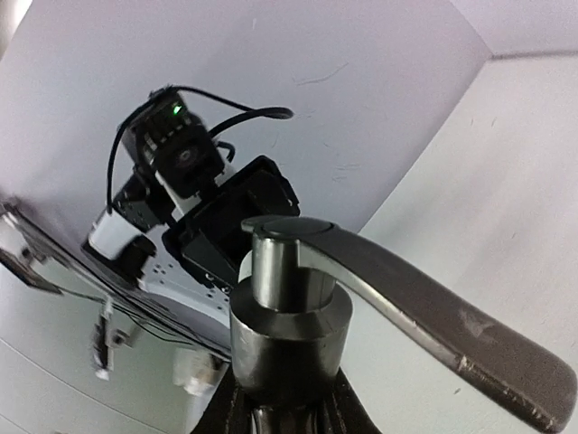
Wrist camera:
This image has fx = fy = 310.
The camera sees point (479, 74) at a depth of 58.8 cm.
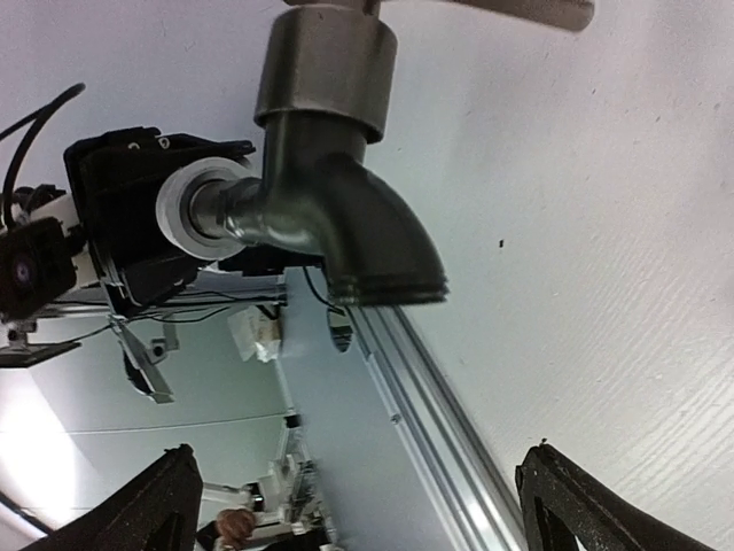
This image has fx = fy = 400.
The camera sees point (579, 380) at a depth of 21.4 cm.
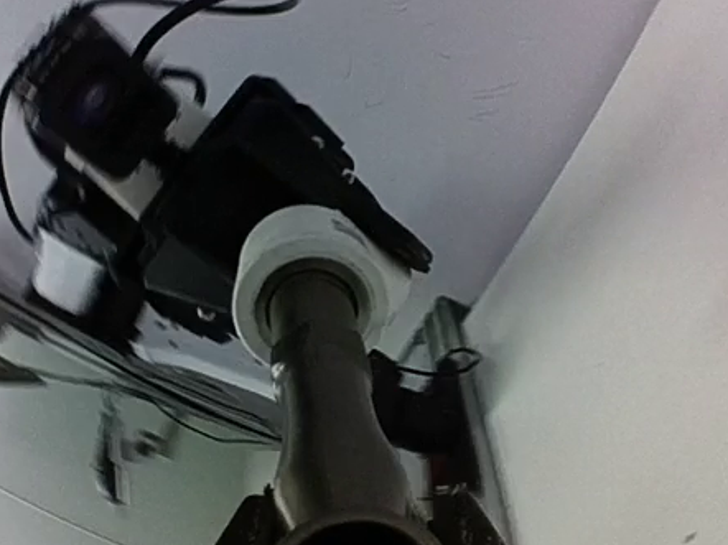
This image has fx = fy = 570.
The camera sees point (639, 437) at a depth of 35.2 cm.
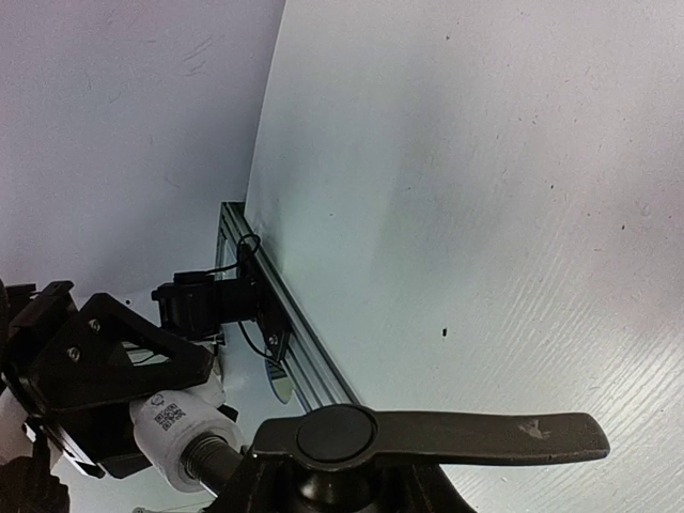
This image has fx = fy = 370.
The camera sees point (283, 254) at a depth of 49.3 cm.
